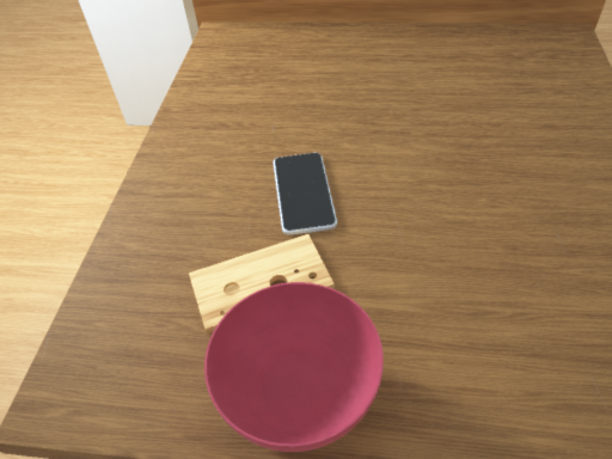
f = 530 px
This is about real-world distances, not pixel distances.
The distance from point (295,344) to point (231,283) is 11.8 centimeters.
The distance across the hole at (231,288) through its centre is 2.0 centimeters.
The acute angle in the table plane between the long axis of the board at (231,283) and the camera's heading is 73 deg.
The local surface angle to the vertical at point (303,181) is 90 deg.
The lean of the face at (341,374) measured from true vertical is 55 deg.
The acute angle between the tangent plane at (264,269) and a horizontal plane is 0 deg.
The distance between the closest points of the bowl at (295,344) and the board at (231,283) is 3.7 centimeters.
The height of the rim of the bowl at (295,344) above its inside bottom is 6.8 centimeters.
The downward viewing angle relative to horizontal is 49 deg.
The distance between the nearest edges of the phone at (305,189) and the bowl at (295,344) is 13.7 centimeters.
